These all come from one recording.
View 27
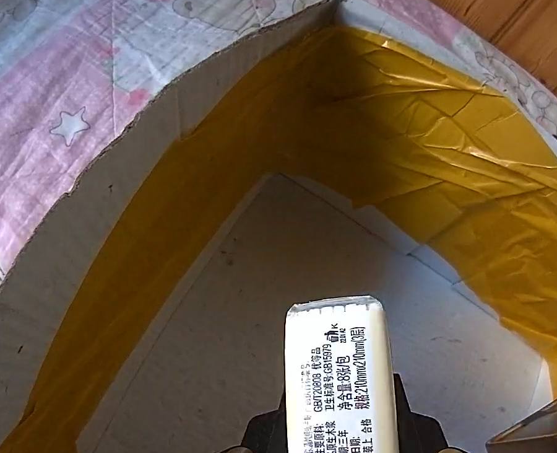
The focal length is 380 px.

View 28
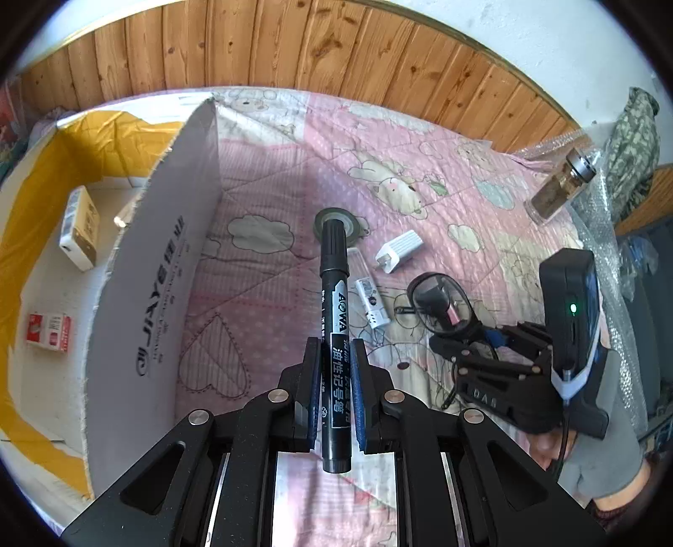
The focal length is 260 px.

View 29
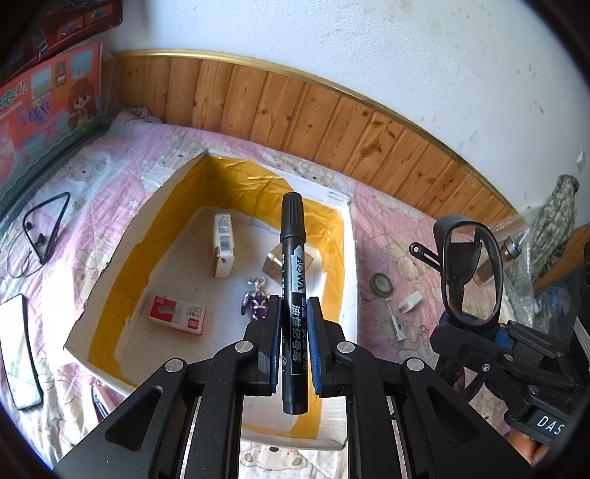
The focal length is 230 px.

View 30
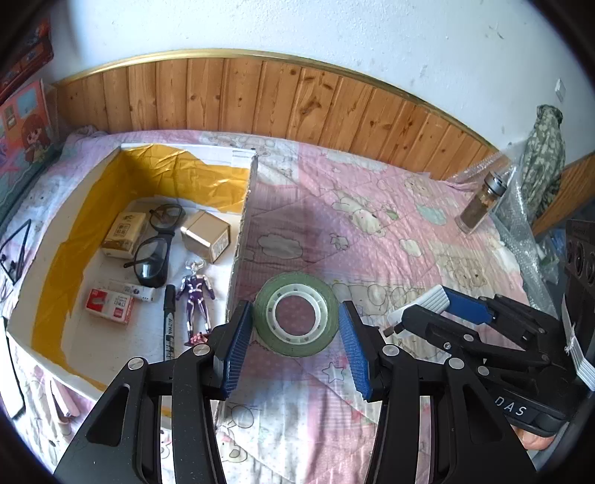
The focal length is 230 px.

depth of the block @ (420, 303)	13.8cm
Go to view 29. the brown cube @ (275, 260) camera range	30.1cm
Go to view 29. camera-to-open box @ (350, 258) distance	24.6cm
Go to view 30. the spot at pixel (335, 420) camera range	20.3cm
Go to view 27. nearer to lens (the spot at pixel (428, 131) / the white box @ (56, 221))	the white box @ (56, 221)
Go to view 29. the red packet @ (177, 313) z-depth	23.8cm
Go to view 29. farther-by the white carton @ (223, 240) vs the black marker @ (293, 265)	15.6cm
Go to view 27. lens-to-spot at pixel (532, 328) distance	18.5cm
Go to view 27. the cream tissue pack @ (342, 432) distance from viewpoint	6.7cm
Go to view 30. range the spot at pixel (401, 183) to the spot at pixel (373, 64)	32.8cm
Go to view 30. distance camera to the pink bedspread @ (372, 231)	41.2cm
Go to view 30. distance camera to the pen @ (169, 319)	22.7cm
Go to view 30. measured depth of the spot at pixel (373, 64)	40.0cm
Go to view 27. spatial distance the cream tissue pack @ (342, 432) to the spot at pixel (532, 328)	18.3cm
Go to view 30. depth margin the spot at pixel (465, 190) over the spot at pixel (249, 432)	47.2cm
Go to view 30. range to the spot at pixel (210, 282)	28.3cm
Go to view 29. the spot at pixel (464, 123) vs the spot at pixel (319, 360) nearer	the spot at pixel (319, 360)
